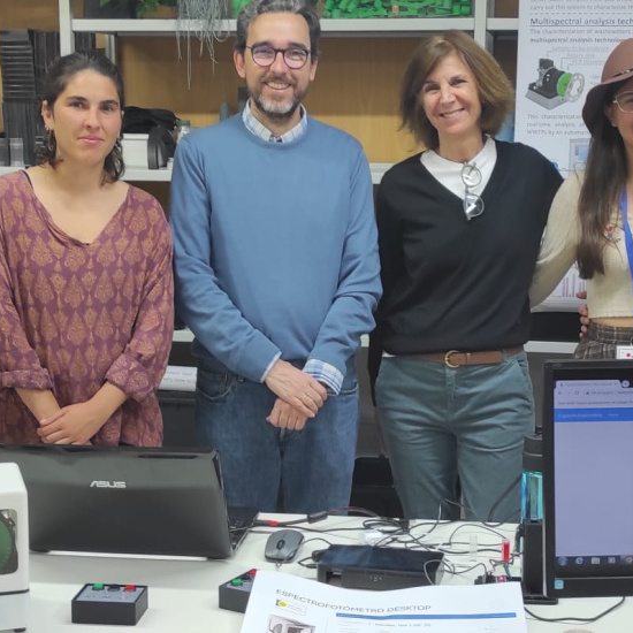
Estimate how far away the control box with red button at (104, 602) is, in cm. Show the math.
Edges: (70, 603), (148, 606)
True size: about 11.9 cm
Size in pixels = sqrt((148 - 70)^2 + (606 - 603)^2) = 78 px
Focal length: about 1000 px
Depth = focal length * true size / size in pixels = 1000 * 11.9 / 78 = 152.6 cm
